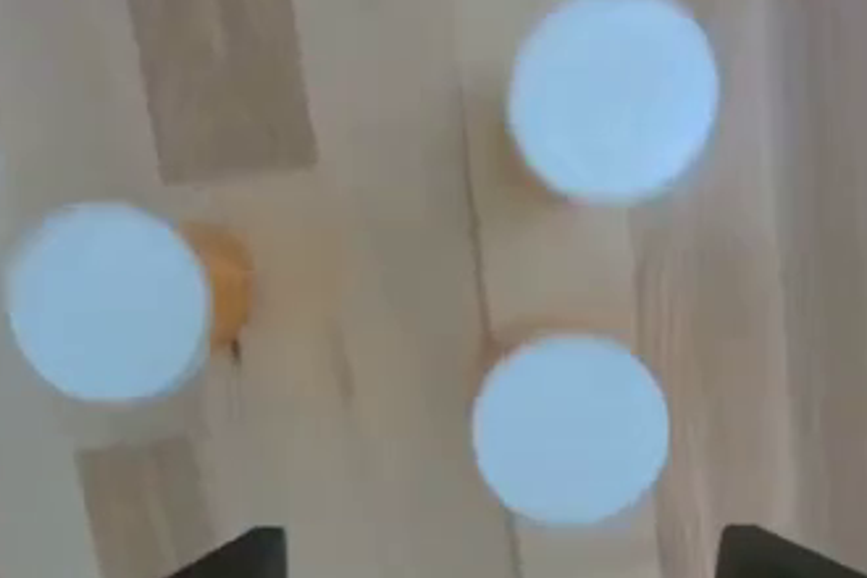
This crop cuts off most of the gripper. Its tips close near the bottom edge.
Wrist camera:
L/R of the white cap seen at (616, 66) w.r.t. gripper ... right
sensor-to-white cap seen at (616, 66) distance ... 18.0 centimeters
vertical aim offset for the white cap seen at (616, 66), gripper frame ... up: 6.1 centimeters
